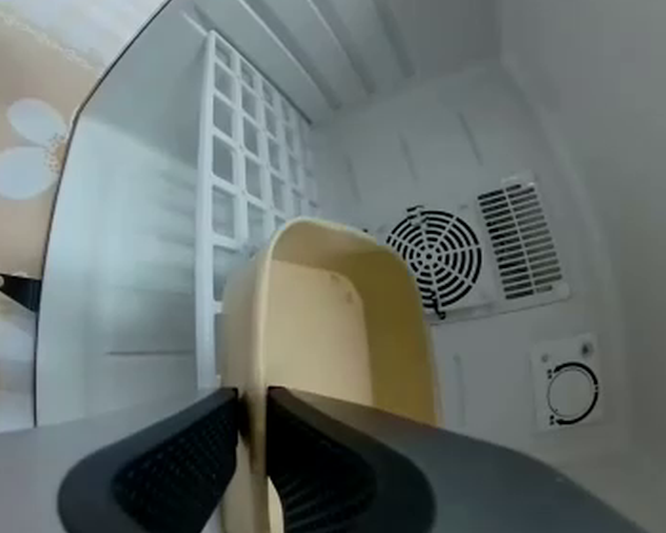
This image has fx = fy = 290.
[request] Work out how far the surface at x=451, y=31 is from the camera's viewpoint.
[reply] Approximately 21.1 cm
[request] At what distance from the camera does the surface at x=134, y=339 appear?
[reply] Approximately 23.0 cm
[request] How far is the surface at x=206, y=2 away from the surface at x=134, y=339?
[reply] Approximately 30.1 cm
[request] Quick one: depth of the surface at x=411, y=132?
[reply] Approximately 27.2 cm
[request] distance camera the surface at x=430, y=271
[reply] Approximately 24.6 cm
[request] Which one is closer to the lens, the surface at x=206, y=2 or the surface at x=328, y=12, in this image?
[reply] The surface at x=206, y=2
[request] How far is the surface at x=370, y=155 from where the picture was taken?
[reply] Approximately 28.5 cm
